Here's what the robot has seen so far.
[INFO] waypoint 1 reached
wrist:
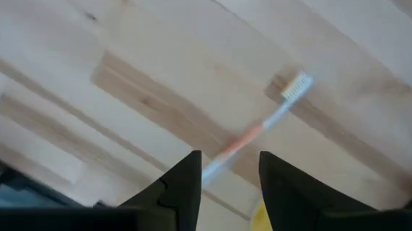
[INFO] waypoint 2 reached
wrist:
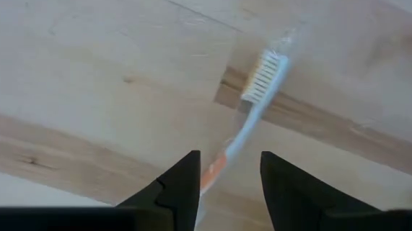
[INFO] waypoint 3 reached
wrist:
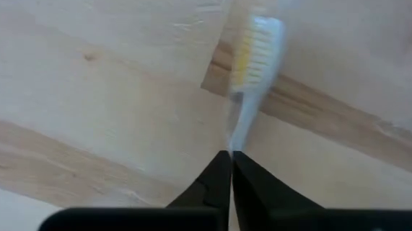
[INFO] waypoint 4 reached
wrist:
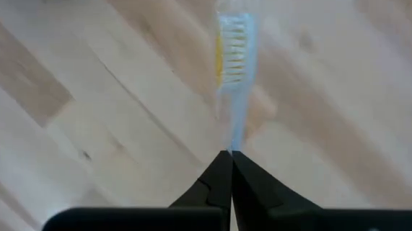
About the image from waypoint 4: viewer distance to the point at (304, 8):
0.201 m
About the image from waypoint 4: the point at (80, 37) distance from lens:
0.218 m
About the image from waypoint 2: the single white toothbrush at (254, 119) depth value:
0.140 m
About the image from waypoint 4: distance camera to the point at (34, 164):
0.233 m
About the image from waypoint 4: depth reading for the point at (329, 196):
0.214 m
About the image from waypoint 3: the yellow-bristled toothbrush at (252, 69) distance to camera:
0.104 m
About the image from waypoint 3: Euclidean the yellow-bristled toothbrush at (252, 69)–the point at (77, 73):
0.079 m
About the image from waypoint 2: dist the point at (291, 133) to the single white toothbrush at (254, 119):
0.028 m
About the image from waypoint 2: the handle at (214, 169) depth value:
0.149 m
